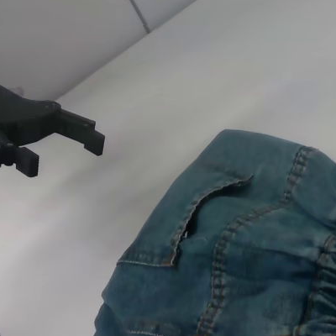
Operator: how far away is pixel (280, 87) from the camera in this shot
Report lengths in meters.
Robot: 0.56 meters.
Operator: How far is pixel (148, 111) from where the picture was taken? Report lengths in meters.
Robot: 0.67 meters.
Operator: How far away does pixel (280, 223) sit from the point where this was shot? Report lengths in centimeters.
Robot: 38 centimeters.
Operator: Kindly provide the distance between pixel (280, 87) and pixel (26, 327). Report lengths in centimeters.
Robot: 35 centimeters.
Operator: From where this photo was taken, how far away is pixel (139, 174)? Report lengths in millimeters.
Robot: 565 millimeters.
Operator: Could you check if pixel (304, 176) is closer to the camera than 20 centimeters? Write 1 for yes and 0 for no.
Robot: 0
